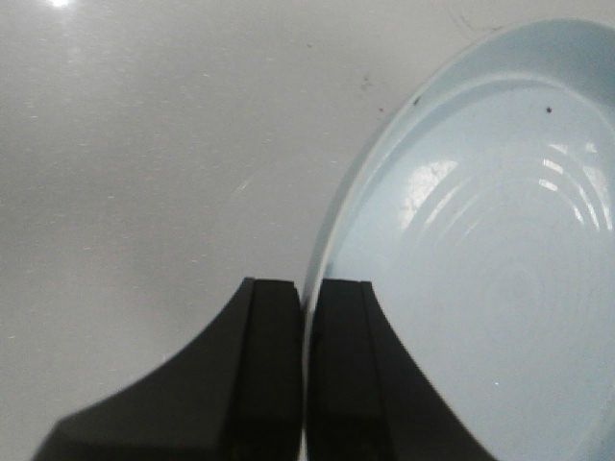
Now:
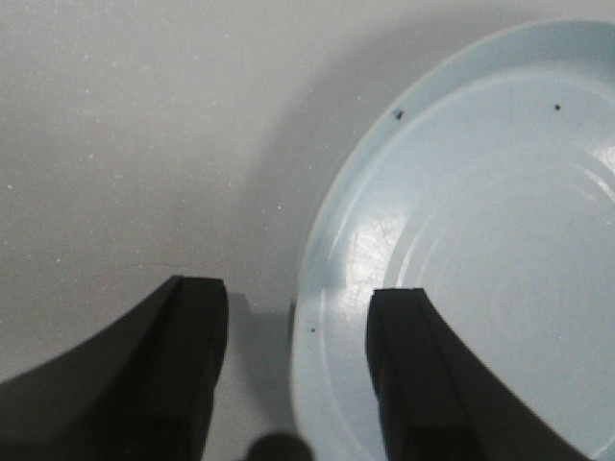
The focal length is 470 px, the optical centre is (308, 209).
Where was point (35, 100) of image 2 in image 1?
[256, 199]
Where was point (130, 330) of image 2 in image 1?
on the gripper
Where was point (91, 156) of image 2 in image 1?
[277, 230]
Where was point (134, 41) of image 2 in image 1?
[306, 175]
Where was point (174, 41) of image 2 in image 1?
[325, 176]
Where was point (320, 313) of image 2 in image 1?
hidden
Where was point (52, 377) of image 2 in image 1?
on the gripper
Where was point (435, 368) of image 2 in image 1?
on the gripper
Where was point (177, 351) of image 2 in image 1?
on the gripper
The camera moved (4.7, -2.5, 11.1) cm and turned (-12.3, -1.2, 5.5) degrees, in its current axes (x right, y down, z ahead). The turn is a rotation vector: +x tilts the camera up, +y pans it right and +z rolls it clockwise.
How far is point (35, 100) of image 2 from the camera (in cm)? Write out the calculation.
Same point in image 1: (256, 199)
Lens distortion: small
Without the rotation = (256, 199) rotated by (12.3, 1.2, -5.5) degrees = (259, 101)
Disparity in x = 259 - 35 = 224 px
Pixels from centre = 259 - 308 = -49 px
Depth = (focal length * move right - pixels from centre * move ahead) / disparity = (470 * 4.7 - (-49) * 11.1) / 224 = (2209 - (-543.9)) / 224 = 2752.9 / 224 = 12.3 cm
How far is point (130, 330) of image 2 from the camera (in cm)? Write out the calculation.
Same point in image 1: it moves with the camera, so can't triangulate
Estimated depth ≈ 8.9 cm
